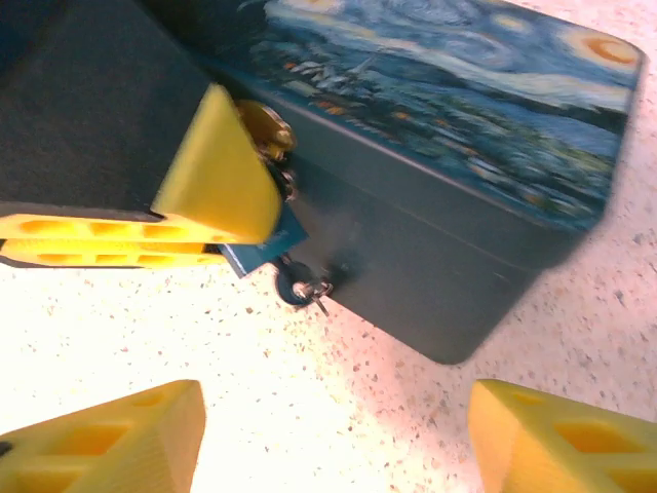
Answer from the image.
- gripper-frame up/down to the starry-night painted box at pixel <459, 125> (inches): 2 up
